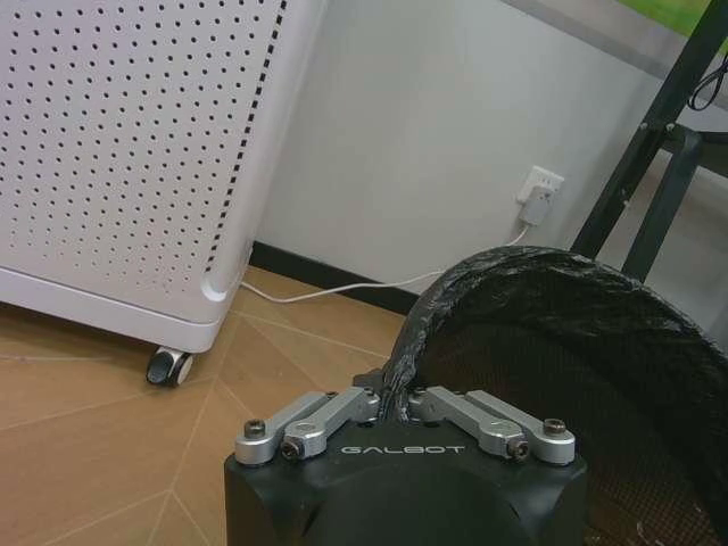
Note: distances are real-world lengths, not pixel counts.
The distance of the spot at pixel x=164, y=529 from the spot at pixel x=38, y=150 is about 0.401 m.
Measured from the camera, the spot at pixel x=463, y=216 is 1.028 m away.
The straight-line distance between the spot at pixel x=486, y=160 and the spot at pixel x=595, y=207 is 0.250 m.
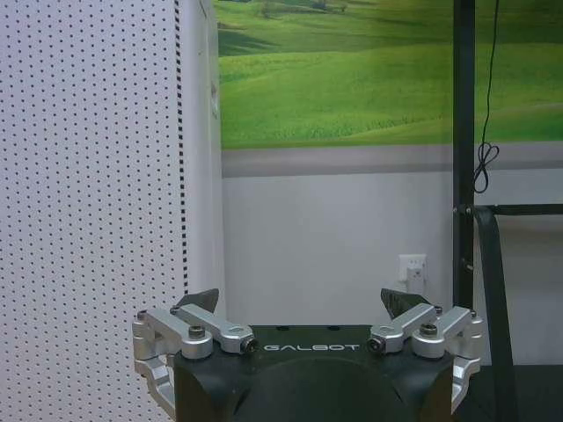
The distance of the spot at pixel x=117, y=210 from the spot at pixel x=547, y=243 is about 1.231 m.
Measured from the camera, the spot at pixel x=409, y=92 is 1.054 m away.
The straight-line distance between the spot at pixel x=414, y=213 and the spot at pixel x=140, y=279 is 0.824 m.
